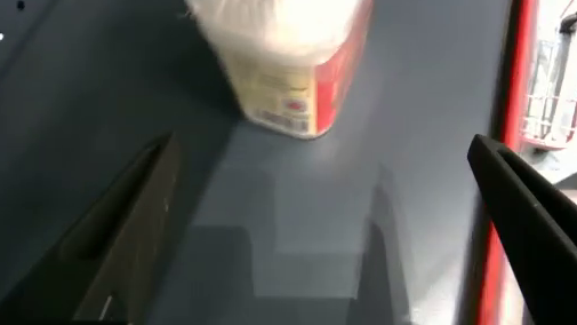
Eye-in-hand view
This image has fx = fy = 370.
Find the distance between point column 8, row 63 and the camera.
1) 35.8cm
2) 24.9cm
2
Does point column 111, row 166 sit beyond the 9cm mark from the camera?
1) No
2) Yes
2
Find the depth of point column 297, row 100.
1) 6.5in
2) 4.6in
1
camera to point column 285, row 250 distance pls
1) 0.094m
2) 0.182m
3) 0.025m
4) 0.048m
2
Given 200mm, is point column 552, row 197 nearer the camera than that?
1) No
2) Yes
2
